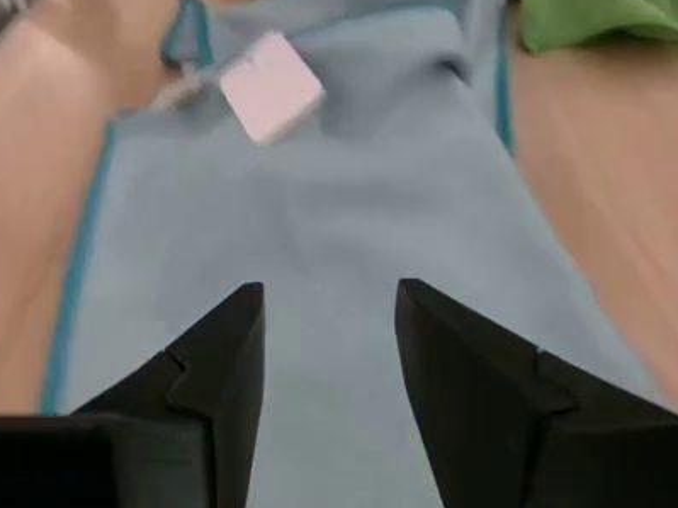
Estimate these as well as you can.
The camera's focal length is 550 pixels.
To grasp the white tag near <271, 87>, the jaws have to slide left.
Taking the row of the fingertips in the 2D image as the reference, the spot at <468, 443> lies below it.
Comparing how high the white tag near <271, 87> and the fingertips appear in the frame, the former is higher.
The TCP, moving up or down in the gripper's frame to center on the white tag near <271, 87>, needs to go 22 millimetres up.
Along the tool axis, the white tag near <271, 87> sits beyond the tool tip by 139 millimetres.
